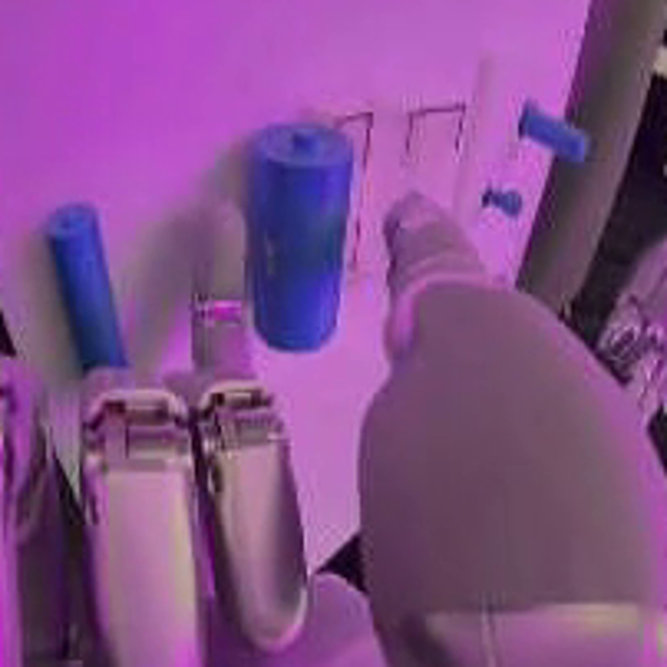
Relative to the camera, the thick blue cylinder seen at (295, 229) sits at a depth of 0.135 metres.
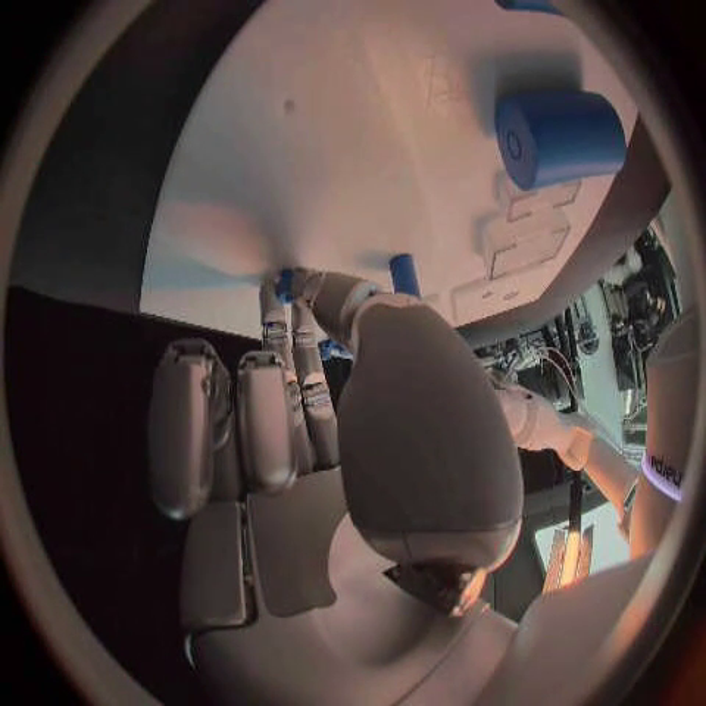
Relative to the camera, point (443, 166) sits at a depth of 0.074 metres.
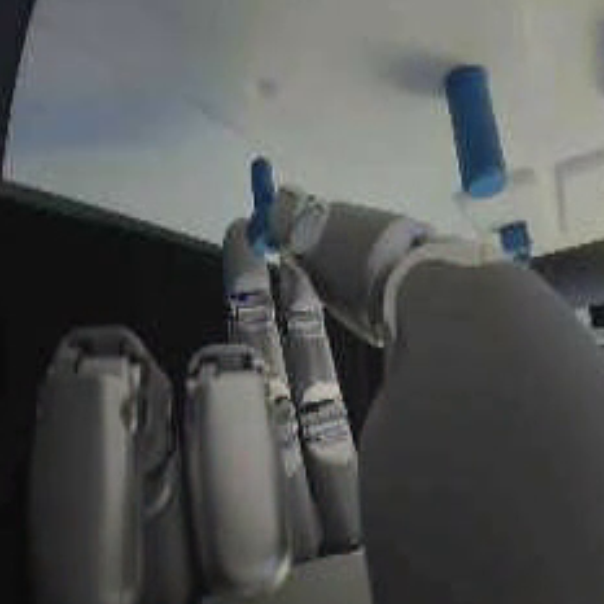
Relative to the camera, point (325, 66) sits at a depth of 0.124 metres.
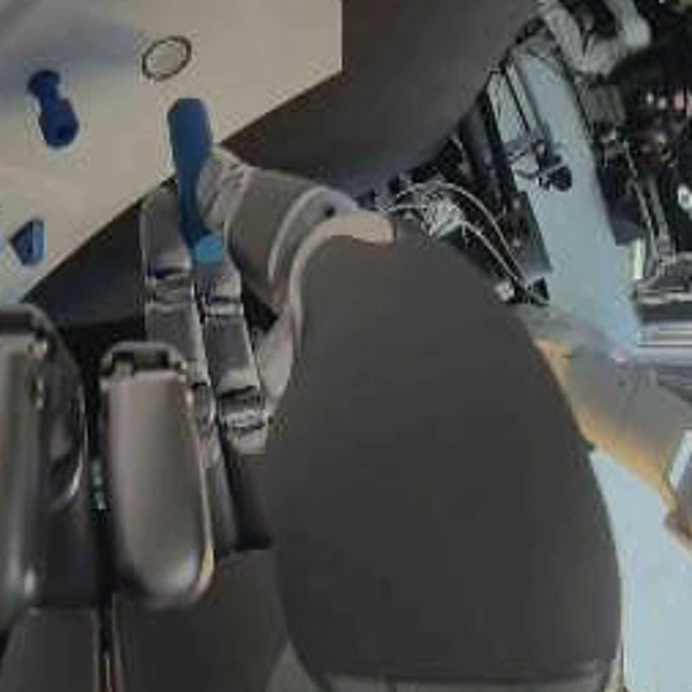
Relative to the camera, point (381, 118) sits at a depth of 0.346 metres.
